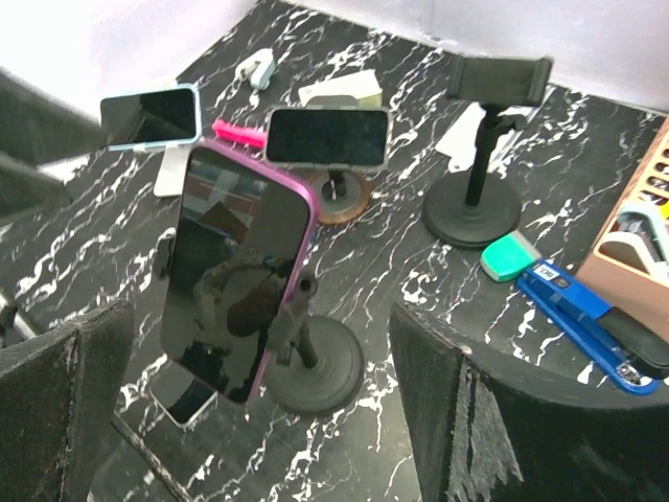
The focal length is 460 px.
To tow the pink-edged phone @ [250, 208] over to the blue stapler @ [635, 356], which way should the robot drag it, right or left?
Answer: Right
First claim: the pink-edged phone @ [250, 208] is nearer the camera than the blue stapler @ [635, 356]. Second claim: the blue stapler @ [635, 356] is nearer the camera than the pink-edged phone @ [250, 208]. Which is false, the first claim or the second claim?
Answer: The second claim
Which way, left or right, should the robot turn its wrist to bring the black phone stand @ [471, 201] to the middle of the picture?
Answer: Right
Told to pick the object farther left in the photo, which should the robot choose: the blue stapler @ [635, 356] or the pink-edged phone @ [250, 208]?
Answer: The pink-edged phone
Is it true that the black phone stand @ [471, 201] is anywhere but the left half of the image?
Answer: Yes
